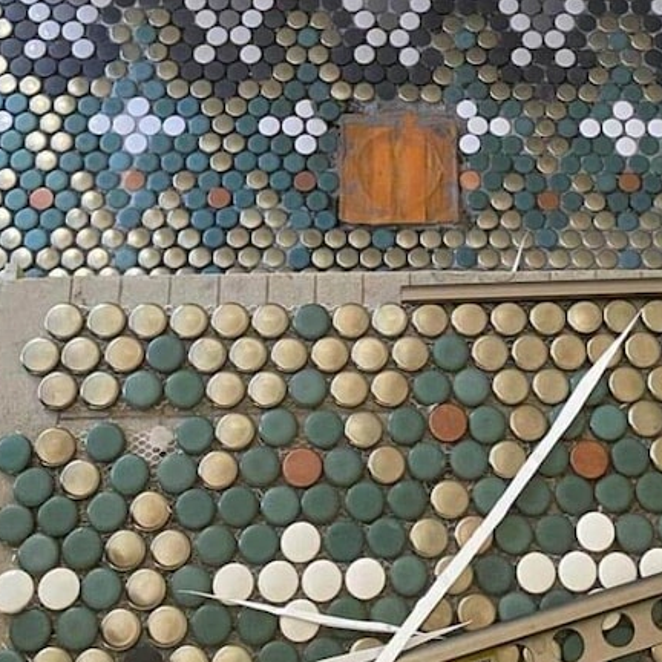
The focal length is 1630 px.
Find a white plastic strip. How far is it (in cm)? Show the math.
Location: (310, 615)
Edges: (184, 590), (457, 627)
Size in pixels = sqrt((457 - 184)^2 + (627 - 590)^2) = 275 px
Actual size ≈ 14.1 cm
Distance from the camera = focal length * actual size / size in pixels = 1630 * 14.1 / 275 = 83.6 cm
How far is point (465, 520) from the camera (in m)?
0.864
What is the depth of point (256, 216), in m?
1.306
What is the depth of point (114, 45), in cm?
135.2
